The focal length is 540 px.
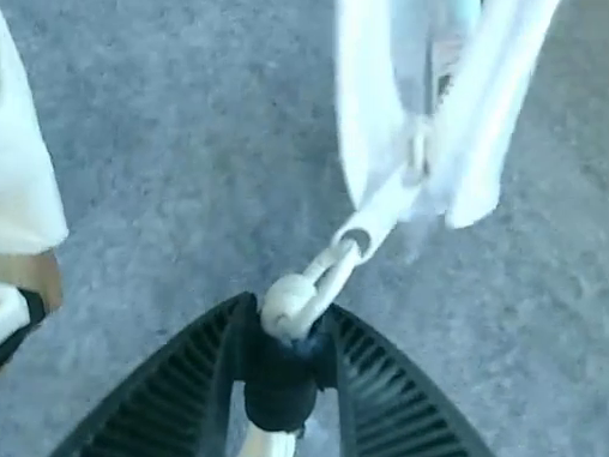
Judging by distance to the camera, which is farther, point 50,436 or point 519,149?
point 519,149

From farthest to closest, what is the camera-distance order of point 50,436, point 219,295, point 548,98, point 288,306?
point 548,98
point 219,295
point 50,436
point 288,306

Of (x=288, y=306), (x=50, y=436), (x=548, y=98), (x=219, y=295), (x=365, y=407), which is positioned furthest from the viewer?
(x=548, y=98)

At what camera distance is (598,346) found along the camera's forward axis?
247 millimetres

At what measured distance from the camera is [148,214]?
0.233m

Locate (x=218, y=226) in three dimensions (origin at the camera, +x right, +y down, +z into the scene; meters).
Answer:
(-0.037, -0.001, 0.236)

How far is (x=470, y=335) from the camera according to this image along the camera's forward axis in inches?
9.37

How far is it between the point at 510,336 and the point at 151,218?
0.165 meters

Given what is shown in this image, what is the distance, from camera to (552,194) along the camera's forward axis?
280 millimetres

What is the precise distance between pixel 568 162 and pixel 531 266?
0.239ft

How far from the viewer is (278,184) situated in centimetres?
25.2

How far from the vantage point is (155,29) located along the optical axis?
0.923 ft

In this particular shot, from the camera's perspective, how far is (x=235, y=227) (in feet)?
0.780

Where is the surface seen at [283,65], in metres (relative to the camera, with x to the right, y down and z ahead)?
(-0.011, -0.087, 0.287)

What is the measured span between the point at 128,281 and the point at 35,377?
46 mm

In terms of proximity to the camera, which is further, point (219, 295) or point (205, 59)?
point (205, 59)

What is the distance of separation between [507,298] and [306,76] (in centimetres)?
15.1

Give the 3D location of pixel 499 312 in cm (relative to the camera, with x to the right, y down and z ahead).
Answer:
(8.8, 3.8, 24.6)

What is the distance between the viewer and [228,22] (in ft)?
0.962

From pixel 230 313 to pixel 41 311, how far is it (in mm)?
117

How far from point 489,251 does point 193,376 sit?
193 mm

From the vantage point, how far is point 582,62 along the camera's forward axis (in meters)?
0.333

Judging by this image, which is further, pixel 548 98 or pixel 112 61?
pixel 548 98
